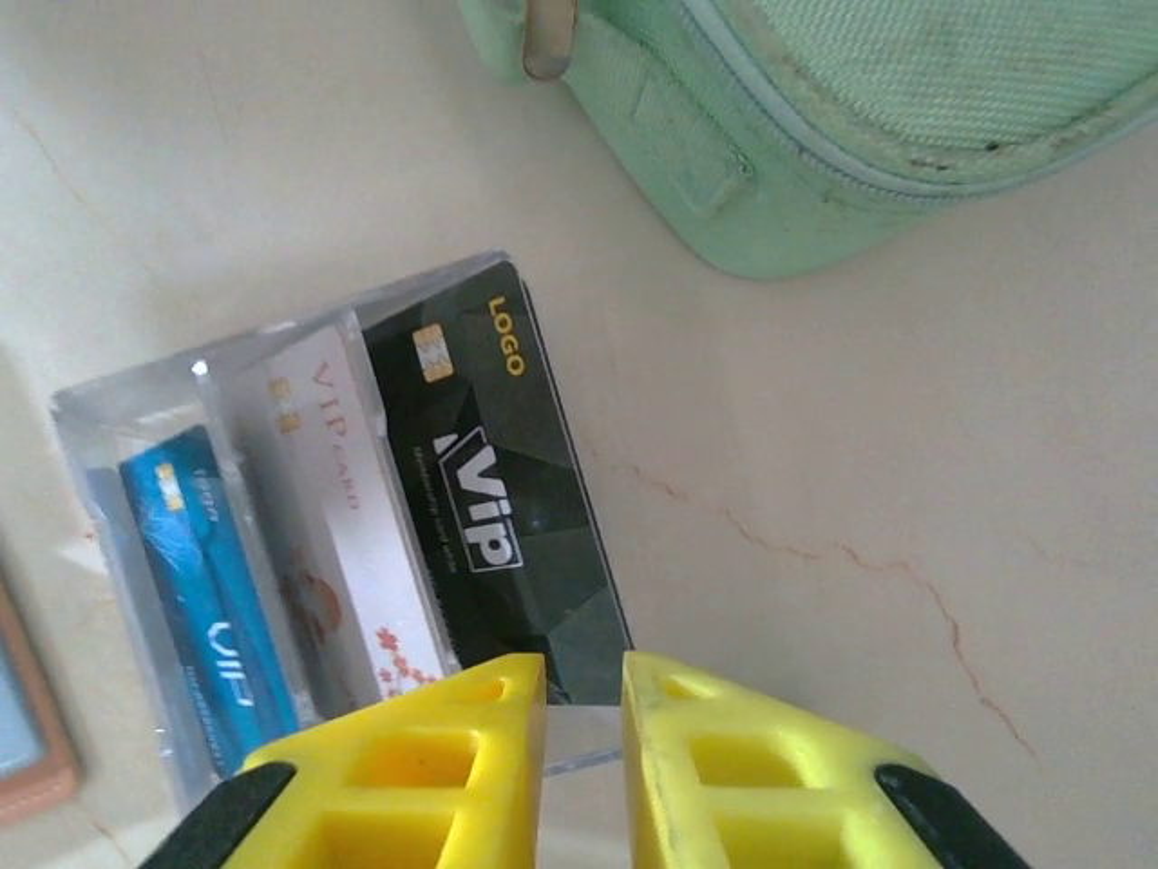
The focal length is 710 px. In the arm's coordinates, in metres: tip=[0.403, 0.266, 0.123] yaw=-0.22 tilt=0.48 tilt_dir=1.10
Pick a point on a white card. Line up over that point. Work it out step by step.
White card: at (353, 544)
Spot straight below the gripper: (555, 606)
Offset right in the image ~ -0.041 m
Offset up in the image ~ 0.010 m
Image right, in the arm's axes = (cos(yaw), sin(yaw)) = (cos(-0.22), sin(-0.22)) = (0.976, -0.218)
Image up, in the arm's axes = (-sin(yaw), cos(yaw)) = (0.218, 0.976)
Move = offset right * image right + offset up * image up = -0.041 * (0.976, -0.218) + 0.010 * (0.218, 0.976) = (-0.038, 0.019) m
Target = tip + move = (0.403, 0.266) + (-0.038, 0.019) = (0.365, 0.285) m
Distance to move = sqrt((-0.038)**2 + 0.019**2) = 0.042 m
Lined up to begin with (within 0.02 m)? 0.042 >= 0.02, so no
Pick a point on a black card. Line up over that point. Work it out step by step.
Black card: at (498, 525)
Spot straight below the gripper: (555, 606)
Offset right in the image ~ -0.011 m
Offset up in the image ~ 0.015 m
Image right, in the arm's axes = (cos(yaw), sin(yaw)) = (cos(-0.22), sin(-0.22)) = (0.976, -0.218)
Image up, in the arm's axes = (-sin(yaw), cos(yaw)) = (0.218, 0.976)
Move = offset right * image right + offset up * image up = -0.011 * (0.976, -0.218) + 0.015 * (0.218, 0.976) = (-0.007, 0.017) m
Target = tip + move = (0.403, 0.266) + (-0.007, 0.017) = (0.396, 0.283) m
Distance to move = sqrt((-0.007)**2 + 0.017**2) = 0.018 m
Lined up to begin with (within 0.02 m)? 0.018 < 0.02, so yes
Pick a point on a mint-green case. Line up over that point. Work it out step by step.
Mint-green case: at (905, 109)
Spot straight below the gripper: (555, 606)
Offset right in the image ~ 0.054 m
Offset up in the image ~ 0.087 m
Image right, in the arm's axes = (cos(yaw), sin(yaw)) = (cos(-0.22), sin(-0.22)) = (0.976, -0.218)
Image up, in the arm's axes = (-sin(yaw), cos(yaw)) = (0.218, 0.976)
Move = offset right * image right + offset up * image up = 0.054 * (0.976, -0.218) + 0.087 * (0.218, 0.976) = (0.072, 0.073) m
Target = tip + move = (0.403, 0.266) + (0.072, 0.073) = (0.475, 0.339) m
Distance to move = sqrt(0.072**2 + 0.073**2) = 0.103 m
Lined up to begin with (within 0.02 m)? 0.103 >= 0.02, so no
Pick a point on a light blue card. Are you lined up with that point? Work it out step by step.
Light blue card: at (199, 598)
Spot straight below the gripper: (555, 606)
Offset right in the image ~ -0.080 m
Offset up in the image ~ -0.005 m
Image right, in the arm's axes = (cos(yaw), sin(yaw)) = (cos(-0.22), sin(-0.22)) = (0.976, -0.218)
Image up, in the arm's axes = (-sin(yaw), cos(yaw)) = (0.218, 0.976)
Move = offset right * image right + offset up * image up = -0.080 * (0.976, -0.218) + (-0.005) * (0.218, 0.976) = (-0.079, 0.013) m
Target = tip + move = (0.403, 0.266) + (-0.079, 0.013) = (0.324, 0.279) m
Distance to move = sqrt((-0.079)**2 + 0.013**2) = 0.080 m
Lined up (within 0.02 m)? 0.080 >= 0.02, so no
